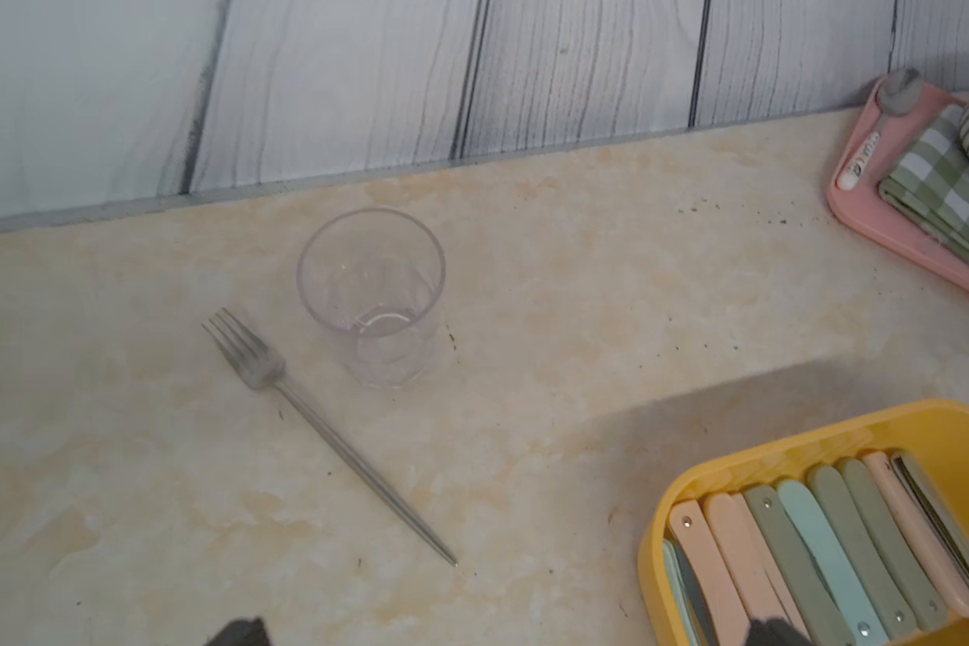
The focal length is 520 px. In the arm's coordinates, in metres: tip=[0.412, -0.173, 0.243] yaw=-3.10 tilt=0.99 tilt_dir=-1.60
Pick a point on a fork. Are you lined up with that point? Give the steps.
Fork: pixel (258, 363)
Where the gripper would land if it went straight down: (442, 634)
Gap right in the image: about -0.131 m
Gap up in the image: about 0.152 m
Image right, in the arm's axes = (cos(yaw), sin(yaw)) = (cos(-3.10), sin(-3.10)) = (-0.999, -0.042)
Image up, in the arm's axes = (-sin(yaw), cos(yaw)) = (0.042, -0.999)
Move = gap right * image right + gap up * image up = -0.131 * (-0.999, -0.042) + 0.152 * (0.042, -0.999) = (0.137, -0.146) m
Goal = tip + move = (0.412, -0.173) + (0.137, -0.146) = (0.549, -0.319) m
Length of the move = sqrt(0.137^2 + (-0.146)^2) = 0.200 m
Lined up (within 0.02 m)? 0.200 >= 0.02, so no
